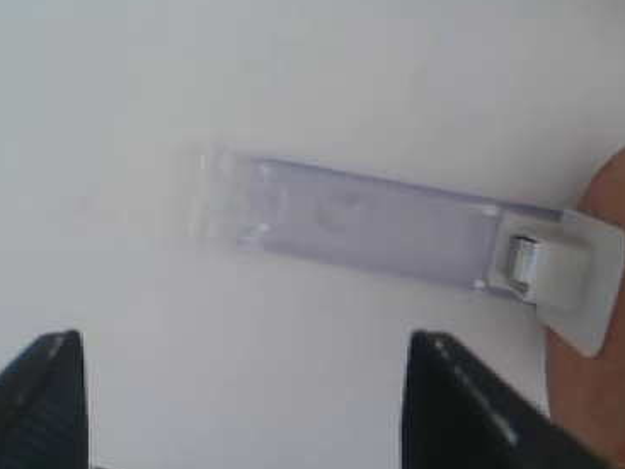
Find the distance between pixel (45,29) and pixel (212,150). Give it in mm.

Roughly 73 mm in a straight line.

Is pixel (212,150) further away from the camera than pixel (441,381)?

yes

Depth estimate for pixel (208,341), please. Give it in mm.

I'd say 309 mm.

